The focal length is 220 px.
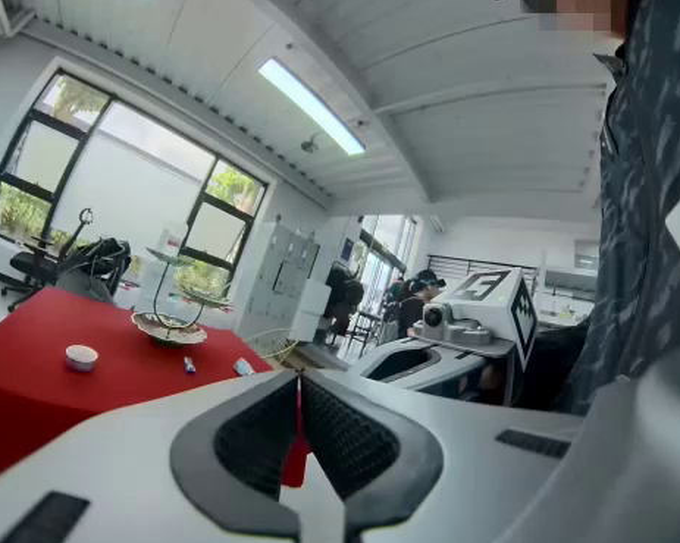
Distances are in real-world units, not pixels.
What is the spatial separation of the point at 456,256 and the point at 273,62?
6.656 m

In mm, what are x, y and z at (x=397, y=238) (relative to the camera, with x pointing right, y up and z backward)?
(1489, 840, -5719)

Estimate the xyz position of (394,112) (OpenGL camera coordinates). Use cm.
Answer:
(58.3, 153.4, -188.3)

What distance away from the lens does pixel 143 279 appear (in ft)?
6.274

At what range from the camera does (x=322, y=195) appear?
3.926 m

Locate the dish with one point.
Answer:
(80, 357)

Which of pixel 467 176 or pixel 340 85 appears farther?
pixel 467 176

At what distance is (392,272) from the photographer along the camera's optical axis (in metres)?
5.852

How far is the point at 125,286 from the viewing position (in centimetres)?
169.6

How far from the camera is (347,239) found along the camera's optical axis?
4751mm

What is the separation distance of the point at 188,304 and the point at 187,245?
0.910m

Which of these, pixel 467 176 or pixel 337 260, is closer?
pixel 467 176

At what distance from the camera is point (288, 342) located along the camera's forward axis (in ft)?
11.060

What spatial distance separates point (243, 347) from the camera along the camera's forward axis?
2.801 ft

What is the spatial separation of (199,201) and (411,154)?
2.884m

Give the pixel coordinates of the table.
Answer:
[8,379]

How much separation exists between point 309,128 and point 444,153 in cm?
161.3

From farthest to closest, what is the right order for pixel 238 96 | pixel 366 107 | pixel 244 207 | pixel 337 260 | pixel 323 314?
pixel 337 260 → pixel 323 314 → pixel 244 207 → pixel 238 96 → pixel 366 107

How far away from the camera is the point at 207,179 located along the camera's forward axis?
8.864ft
